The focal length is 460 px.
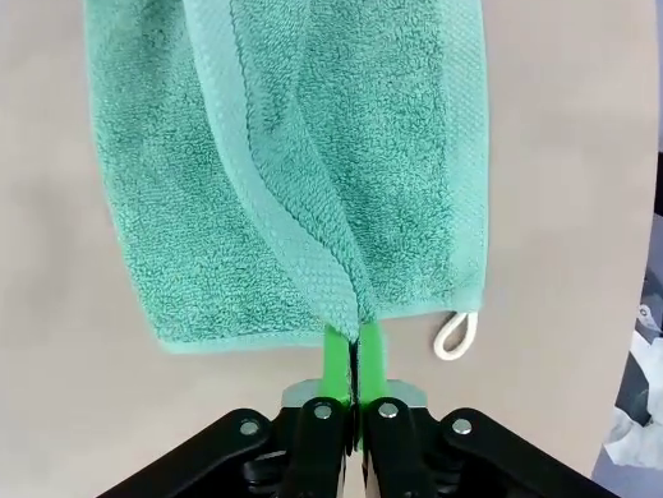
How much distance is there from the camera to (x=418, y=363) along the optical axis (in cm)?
24.1

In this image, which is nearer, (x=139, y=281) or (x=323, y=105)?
(x=323, y=105)

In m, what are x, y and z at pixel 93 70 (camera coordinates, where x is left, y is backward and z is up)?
(0.113, -0.188, 0.084)

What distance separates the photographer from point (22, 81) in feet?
0.639

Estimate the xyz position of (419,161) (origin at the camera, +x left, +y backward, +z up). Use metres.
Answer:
(-0.039, -0.198, 0.038)

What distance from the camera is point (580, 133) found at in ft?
0.632

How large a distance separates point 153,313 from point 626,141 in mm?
256

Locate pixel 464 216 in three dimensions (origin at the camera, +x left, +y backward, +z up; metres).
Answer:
(-0.062, -0.209, 0.015)

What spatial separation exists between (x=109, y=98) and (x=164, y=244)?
75 millimetres

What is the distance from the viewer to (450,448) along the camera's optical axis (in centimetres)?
9.3

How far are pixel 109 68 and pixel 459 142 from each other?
0.164m

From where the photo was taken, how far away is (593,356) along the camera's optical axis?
237mm

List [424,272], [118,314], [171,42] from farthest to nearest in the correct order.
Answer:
[118,314] → [424,272] → [171,42]

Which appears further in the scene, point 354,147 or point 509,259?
point 509,259

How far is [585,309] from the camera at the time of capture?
22.6 centimetres

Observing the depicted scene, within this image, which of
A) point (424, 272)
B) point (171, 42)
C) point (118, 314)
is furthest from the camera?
point (118, 314)

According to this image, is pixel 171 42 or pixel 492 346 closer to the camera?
pixel 171 42

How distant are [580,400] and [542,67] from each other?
19.8cm

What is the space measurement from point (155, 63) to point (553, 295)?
8.91 inches

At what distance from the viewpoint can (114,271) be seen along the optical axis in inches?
9.08

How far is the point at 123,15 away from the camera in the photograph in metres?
0.177

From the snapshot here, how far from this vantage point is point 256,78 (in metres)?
0.169

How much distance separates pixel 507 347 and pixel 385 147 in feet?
0.422
